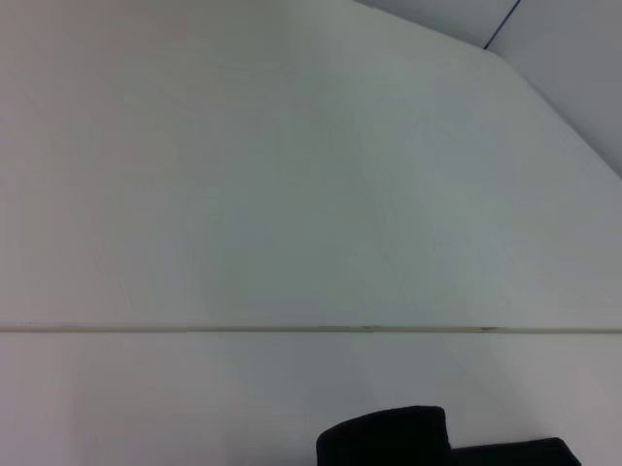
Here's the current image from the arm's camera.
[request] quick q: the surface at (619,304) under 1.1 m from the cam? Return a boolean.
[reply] True
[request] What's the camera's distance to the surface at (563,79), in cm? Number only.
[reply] 89
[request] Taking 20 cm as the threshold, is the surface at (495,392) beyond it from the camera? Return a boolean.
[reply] True
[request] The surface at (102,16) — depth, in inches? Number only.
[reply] 19
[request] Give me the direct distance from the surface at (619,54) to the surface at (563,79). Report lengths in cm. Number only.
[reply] 9
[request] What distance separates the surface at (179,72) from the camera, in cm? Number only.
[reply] 47
